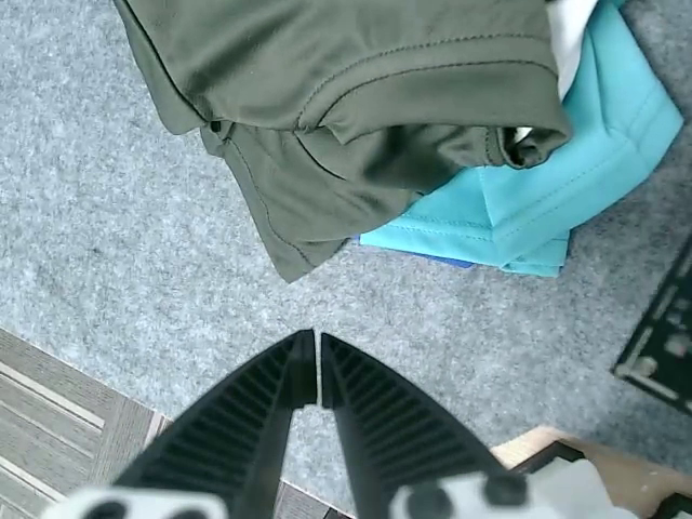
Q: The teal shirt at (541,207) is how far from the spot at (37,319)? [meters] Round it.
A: 0.30m
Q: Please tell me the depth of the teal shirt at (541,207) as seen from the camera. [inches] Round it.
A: 8in
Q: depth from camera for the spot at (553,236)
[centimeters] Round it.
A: 20cm
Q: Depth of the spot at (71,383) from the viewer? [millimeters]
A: 1197mm
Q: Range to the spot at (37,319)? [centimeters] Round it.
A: 31cm
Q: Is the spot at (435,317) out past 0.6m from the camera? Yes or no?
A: no
